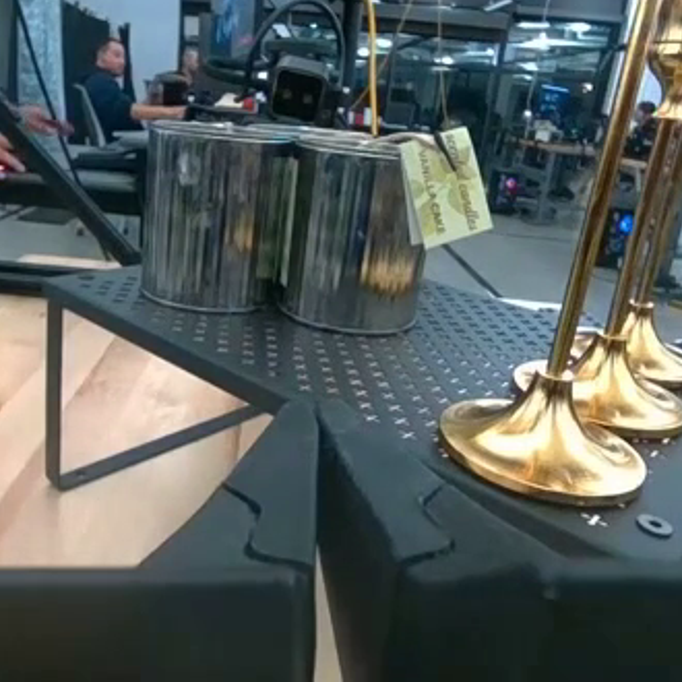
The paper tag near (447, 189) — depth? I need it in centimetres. around 31 cm
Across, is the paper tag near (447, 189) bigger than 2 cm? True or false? true
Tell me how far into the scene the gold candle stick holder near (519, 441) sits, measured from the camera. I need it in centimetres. around 21 cm
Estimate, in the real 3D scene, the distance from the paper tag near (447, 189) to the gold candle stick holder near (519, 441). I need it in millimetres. around 140 mm
